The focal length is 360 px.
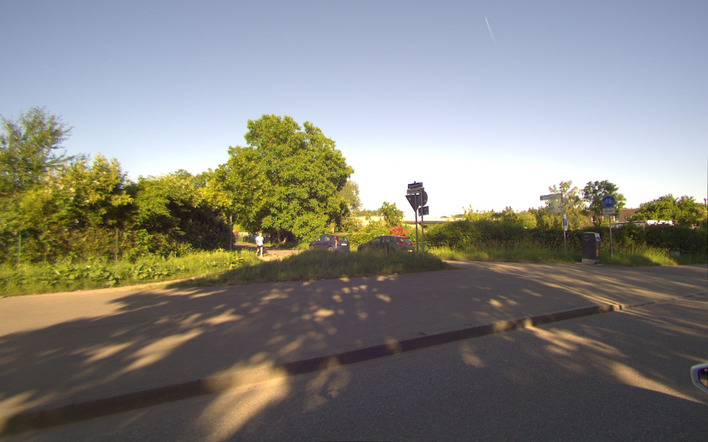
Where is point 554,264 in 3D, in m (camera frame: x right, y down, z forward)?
(7.55, 1.51, 13.86)

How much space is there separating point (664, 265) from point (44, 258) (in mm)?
21896

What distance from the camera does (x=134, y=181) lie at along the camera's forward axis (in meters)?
12.7

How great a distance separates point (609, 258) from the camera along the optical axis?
57.0ft

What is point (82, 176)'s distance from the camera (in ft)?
36.7

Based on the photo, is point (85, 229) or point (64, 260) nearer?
point (64, 260)

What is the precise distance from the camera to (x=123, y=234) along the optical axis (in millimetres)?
12762

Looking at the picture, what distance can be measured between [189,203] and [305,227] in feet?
62.5

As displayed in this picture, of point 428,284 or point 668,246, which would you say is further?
point 668,246

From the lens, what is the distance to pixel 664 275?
11899 millimetres

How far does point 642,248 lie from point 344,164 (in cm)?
2576

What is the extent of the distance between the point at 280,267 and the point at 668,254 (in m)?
20.9

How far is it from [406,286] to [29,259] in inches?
405

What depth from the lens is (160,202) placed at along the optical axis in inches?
510

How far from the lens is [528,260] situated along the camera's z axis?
1518cm

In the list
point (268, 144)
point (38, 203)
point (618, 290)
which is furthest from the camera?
point (268, 144)

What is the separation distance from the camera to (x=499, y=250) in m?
20.1

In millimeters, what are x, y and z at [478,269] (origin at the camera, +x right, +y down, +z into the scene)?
(3973, 1426, 11867)

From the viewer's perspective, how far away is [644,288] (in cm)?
954

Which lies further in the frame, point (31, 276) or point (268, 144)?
point (268, 144)

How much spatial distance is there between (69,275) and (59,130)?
823 cm

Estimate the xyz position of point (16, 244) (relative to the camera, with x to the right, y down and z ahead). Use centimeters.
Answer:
(-932, 54, 995)

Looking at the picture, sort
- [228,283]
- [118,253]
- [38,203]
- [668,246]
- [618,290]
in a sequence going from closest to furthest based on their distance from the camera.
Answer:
1. [228,283]
2. [618,290]
3. [38,203]
4. [118,253]
5. [668,246]
